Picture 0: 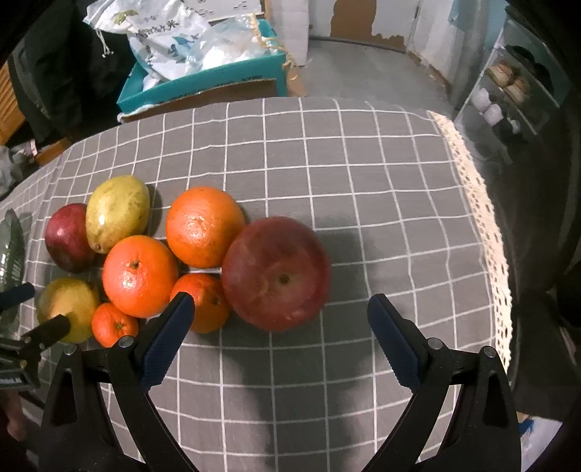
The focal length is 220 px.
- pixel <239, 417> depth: 131 millimeters
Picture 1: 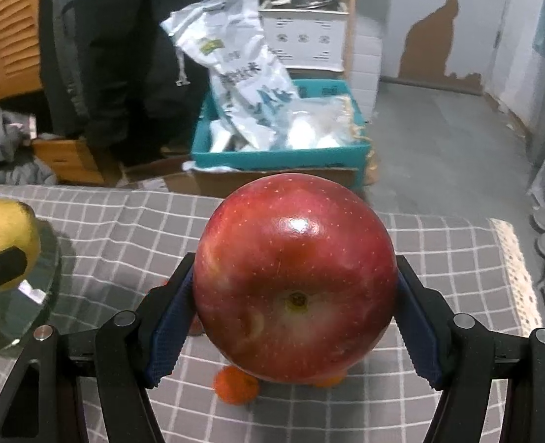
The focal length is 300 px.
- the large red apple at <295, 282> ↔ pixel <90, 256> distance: 405 millimeters
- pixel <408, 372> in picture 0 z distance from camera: 60 millimeters
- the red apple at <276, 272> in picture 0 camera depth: 123 millimeters
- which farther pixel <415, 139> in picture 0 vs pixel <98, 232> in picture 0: pixel <415, 139> in picture 0
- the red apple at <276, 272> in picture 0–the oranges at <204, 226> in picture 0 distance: 60 millimeters
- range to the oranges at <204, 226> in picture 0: 145 millimeters
